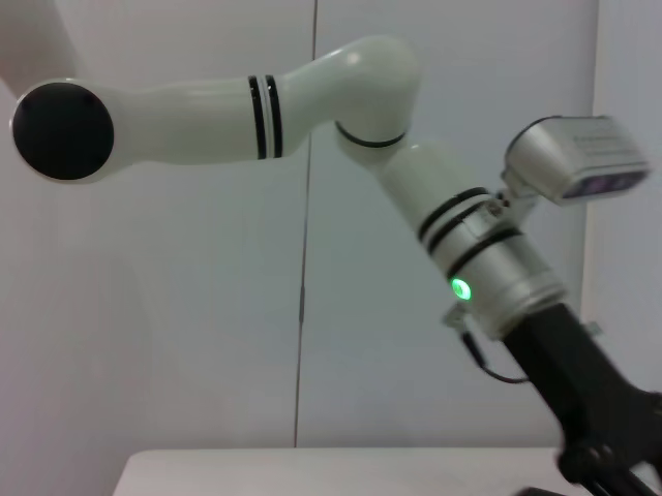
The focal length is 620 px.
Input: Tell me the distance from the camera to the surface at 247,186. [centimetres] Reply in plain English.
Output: Approximately 68.1 centimetres.
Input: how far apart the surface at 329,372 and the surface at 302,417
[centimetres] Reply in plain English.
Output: approx 5.9 centimetres
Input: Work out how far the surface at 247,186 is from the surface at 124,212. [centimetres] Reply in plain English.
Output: It comes to 13.1 centimetres.
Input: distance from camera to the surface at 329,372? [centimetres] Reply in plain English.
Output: Roughly 71.1 centimetres.
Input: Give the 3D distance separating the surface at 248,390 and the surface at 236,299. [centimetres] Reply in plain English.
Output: Somewhere around 10.2 centimetres.
